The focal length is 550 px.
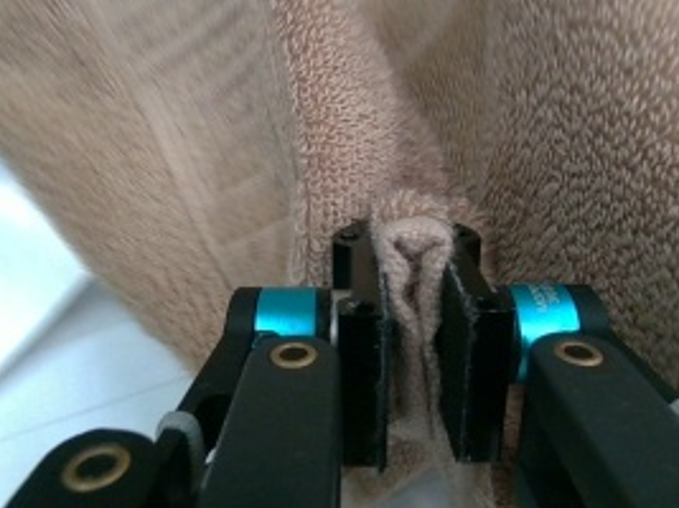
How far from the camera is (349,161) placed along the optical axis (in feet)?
0.393

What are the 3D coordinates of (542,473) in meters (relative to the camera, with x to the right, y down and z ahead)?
(0.025, 0.027, 0.068)

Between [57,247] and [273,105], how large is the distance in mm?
72

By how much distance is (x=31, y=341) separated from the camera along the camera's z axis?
0.446ft

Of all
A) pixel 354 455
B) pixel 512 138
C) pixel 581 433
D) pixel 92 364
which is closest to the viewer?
pixel 581 433

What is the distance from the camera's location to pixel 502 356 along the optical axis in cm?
7.8

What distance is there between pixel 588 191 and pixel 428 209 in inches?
1.15

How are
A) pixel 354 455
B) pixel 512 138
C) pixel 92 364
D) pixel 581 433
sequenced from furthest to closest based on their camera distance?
pixel 92 364 > pixel 512 138 > pixel 354 455 > pixel 581 433

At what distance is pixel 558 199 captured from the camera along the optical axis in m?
0.099

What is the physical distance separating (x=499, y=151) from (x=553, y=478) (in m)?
0.067

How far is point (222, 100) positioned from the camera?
0.444 feet

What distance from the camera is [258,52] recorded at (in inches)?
5.26

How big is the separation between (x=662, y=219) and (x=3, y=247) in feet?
0.514

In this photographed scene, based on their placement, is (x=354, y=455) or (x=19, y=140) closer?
(x=354, y=455)

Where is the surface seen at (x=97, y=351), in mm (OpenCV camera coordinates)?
(-58, 23, 132)

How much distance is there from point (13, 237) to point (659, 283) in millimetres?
155

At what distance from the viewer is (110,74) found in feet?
0.459

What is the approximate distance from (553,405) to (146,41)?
12.9 cm

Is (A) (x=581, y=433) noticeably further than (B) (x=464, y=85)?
No

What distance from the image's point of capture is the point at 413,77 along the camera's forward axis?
0.139 meters

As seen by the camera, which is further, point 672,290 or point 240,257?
point 240,257

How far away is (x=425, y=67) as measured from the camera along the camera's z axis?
13.8cm

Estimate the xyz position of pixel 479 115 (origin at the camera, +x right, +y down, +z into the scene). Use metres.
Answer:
(0.031, -0.031, 0.121)
